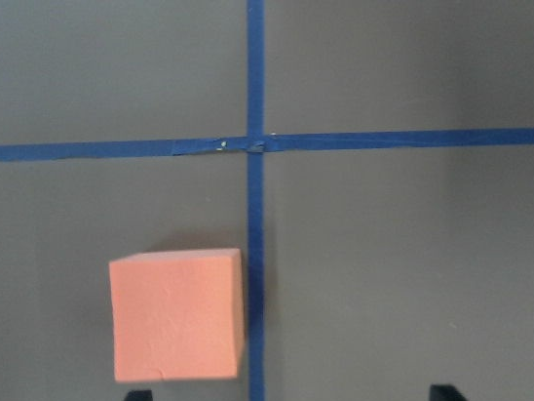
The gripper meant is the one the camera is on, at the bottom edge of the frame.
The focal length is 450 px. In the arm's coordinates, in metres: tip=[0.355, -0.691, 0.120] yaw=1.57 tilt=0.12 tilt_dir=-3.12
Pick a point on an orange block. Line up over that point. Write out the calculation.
Orange block: pixel (177, 298)
Going straight down, the gripper lands at: (276, 332)
Gap right in the image ≈ -0.049 m
Gap up in the image ≈ 0.030 m
Image right, in the arm's axes = (cos(yaw), sin(yaw)) = (cos(1.57), sin(1.57)) = (0.001, 1.000)
Image up, in the arm's axes = (-sin(yaw), cos(yaw)) = (-1.000, 0.001)
Move = gap right × image right + gap up × image up = -0.049 × (0.001, 1.000) + 0.030 × (-1.000, 0.001) = (-0.030, -0.049) m
Goal = tip + move = (0.355, -0.691) + (-0.030, -0.049) = (0.325, -0.740) m
Length of the move = √((-0.030)² + (-0.049)²) = 0.057 m
Lined up before moving (within 0.02 m)? 0.057 ≥ 0.02, so no
